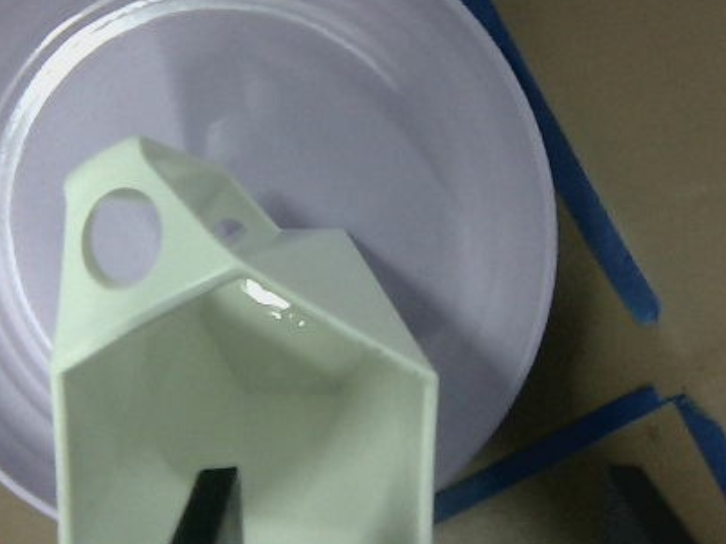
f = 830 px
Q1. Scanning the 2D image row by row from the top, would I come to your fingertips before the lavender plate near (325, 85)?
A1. No.

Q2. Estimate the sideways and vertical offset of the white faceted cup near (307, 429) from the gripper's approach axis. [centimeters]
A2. Left: 3.0 cm, down: 2.3 cm.

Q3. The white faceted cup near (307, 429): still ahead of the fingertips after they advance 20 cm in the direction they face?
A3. No.

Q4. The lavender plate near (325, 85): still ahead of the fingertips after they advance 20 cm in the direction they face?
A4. No.

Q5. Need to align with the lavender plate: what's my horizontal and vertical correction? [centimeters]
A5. Left: 2.4 cm, up: 8.1 cm.

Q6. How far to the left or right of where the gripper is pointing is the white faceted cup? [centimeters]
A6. Left: 3.0 cm.

